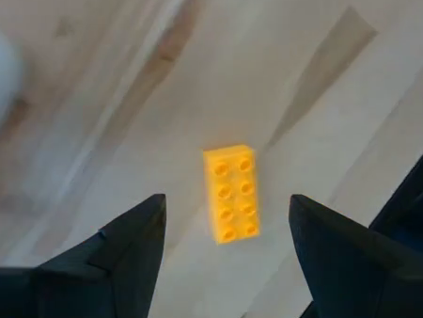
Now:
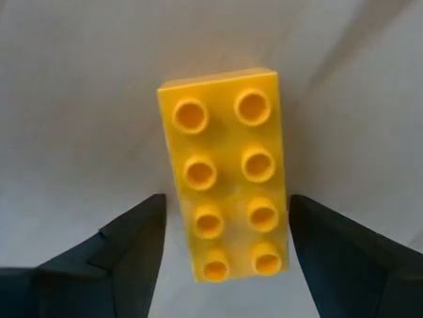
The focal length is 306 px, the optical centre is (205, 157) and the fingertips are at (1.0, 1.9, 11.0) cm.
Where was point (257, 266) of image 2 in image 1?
[247, 232]
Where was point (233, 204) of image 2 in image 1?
[236, 205]
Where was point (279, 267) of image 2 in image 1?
[256, 232]
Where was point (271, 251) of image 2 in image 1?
[252, 225]
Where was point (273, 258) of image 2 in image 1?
[253, 228]
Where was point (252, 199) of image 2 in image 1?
[244, 202]
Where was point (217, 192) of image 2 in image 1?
[230, 200]
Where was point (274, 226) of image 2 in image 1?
[253, 213]
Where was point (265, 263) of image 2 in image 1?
[250, 231]
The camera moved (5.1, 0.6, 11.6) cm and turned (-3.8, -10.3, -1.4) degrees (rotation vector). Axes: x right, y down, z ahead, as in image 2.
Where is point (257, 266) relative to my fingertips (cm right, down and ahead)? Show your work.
Match in image 1: (247, 232)
Lens distortion: small
Without the rotation = (247, 232) rotated by (3.8, 10.3, 1.4) degrees = (302, 215)
Shift in y = 215 - 266 = -51 px
Pixels from centre = 215 - 157 = 58 px
Depth = (focal length * move down - pixels from centre * move ahead) / shift = (306 * 0.6 - 58 * 11.6) / (-51) = (183.6 - 672.8) / (-51) = -489.2 / (-51) = 9.6 cm
Right of the camera = (x - centre x) * depth / focal length = (257 - 205) * 9.6 / 306 = 1.6 cm
Down from the camera = (y - centre y) * depth / focal length = (266 - 157) * 9.6 / 306 = 3.4 cm
From the fingertips = (right, down, depth) - fingertips = (1.6, 3.4, 9.6) - (1.0, 1.9, 11.0) = (0.6, 1.5, -1.4) cm
Between the fingers? yes
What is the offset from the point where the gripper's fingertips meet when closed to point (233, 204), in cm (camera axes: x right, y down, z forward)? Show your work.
Match in image 1: (236, 205)
Lens distortion: small
Without the rotation = (236, 205) rotated by (3.8, 10.3, 1.4) degrees = (292, 187)
Shift in x = 292 - 233 = 59 px
Pixels from centre = 292 - 205 = 87 px
Depth = (focal length * move right - pixels from centre * move ahead) / shift = (306 * 5.1 - 87 * 11.6) / 59 = (1560.6 - 1009.2) / 59 = 551.4 / 59 = 9.3 cm
Right of the camera = (x - centre x) * depth / focal length = (233 - 205) * 9.3 / 306 = 0.9 cm
Down from the camera = (y - centre y) * depth / focal length = (204 - 157) * 9.3 / 306 = 1.4 cm
From the fingertips = (right, down, depth) - fingertips = (0.9, 1.4, 9.3) - (1.0, 1.9, 11.0) = (-0.1, -0.5, -1.7) cm
Between the fingers? yes
